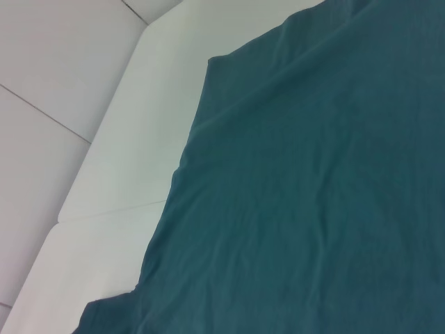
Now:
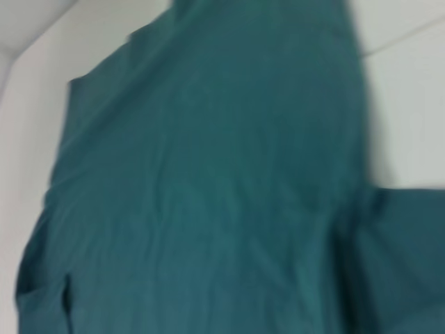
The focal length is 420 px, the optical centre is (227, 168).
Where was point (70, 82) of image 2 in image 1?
[211, 59]
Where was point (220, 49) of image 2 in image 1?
[421, 47]
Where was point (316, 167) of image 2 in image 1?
out of view
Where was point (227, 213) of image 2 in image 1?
[427, 259]
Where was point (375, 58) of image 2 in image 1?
out of view
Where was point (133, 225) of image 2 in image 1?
[282, 238]
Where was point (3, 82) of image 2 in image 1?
[134, 48]
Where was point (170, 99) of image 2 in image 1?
[341, 97]
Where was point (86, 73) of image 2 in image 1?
[229, 52]
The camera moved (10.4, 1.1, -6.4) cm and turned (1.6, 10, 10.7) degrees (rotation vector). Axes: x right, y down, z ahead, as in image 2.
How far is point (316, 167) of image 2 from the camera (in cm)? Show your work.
Same point in image 1: out of view, so can't triangulate
Depth ≈ 35.9 cm
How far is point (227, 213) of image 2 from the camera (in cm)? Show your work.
Same point in image 1: (427, 259)
Lens distortion: small
With the camera's turn undone = (427, 259) rotated by (-1.6, -10, -10.7) degrees = (358, 235)
Disparity in x = 358 - 227 = 131 px
Pixels from centre = 358 - 227 = 131 px
Depth = (focal length * move right - pixels from centre * move ahead) / disparity = (420 * 10.4 - 131 * (-6.4)) / 131 = (4368 - (-838.4)) / 131 = 5206.4 / 131 = 39.7 cm
